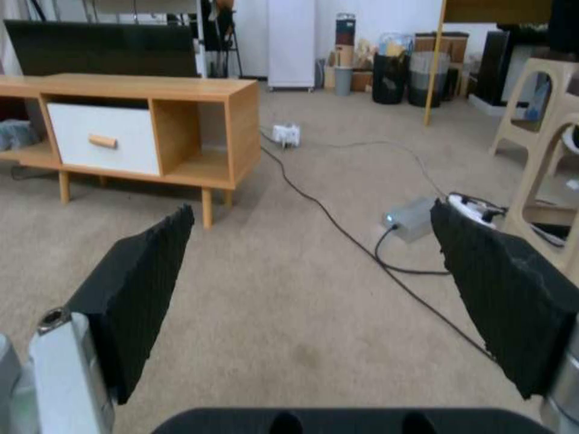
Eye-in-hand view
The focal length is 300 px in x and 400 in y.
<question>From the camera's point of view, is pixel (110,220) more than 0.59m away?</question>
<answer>yes</answer>
